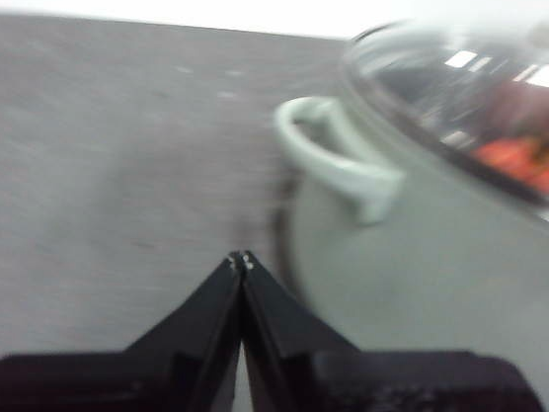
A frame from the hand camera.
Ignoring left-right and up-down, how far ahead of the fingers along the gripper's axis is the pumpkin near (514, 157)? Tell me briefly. About 0.126 m, forward only.
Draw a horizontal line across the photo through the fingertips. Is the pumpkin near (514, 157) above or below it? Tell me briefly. The pumpkin near (514, 157) appears above the fingertips in the photo.
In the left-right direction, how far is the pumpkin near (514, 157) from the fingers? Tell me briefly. 0.154 m to the right.
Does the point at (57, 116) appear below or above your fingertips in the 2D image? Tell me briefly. In the 2D image, the point at (57, 116) is above the fingertips.
